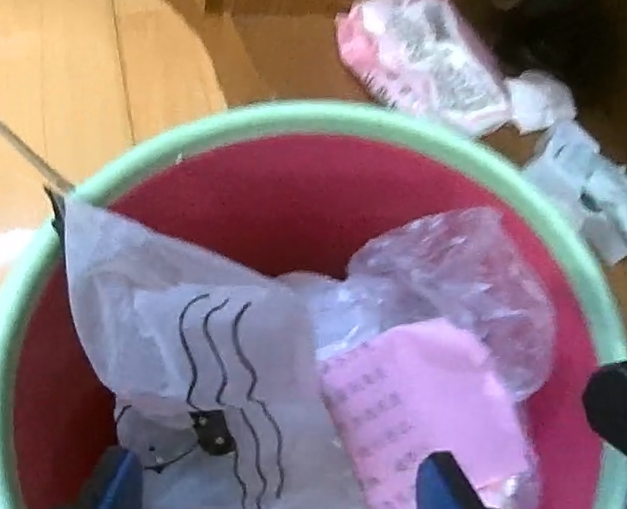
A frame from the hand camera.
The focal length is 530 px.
(1) Does the spot at pixel (251, 42) appear closer to the camera than the wooden floor @ (58, 19) in this picture?
1: Yes 2: No
Solution: 1
(2) Where along the depth axis is the pink packet @ (419, 53), counting from the camera?
1: 389mm 2: 823mm
Solution: 1
(3) Depth-wise, how much farther is the spot at pixel (470, 391) than the spot at pixel (194, 305)?
1: 82mm 2: 13mm 3: 45mm 4: 24mm
Solution: 3
(4) distance from camera to the spot at pixel (68, 356)?
1: 348mm 2: 167mm 3: 725mm 4: 1512mm
Solution: 2
(5) Compute the depth of the spot at pixel (399, 19) in camera coordinates.
1: 196mm 2: 97mm 3: 393mm 4: 790mm
Solution: 3
(6) Nearer to camera: the spot at pixel (180, 348), or the spot at pixel (226, 462)?
1: the spot at pixel (226, 462) 2: the spot at pixel (180, 348)
Solution: 2
(7) Measure the spot at pixel (226, 462) to the wooden floor @ (58, 19), straight line.
1: 543mm 2: 298mm
Solution: 1
(8) The pink packet @ (419, 53) to the spot at pixel (470, 391), how far?
1: 297mm 2: 2108mm 3: 1096mm 4: 570mm
Solution: 1
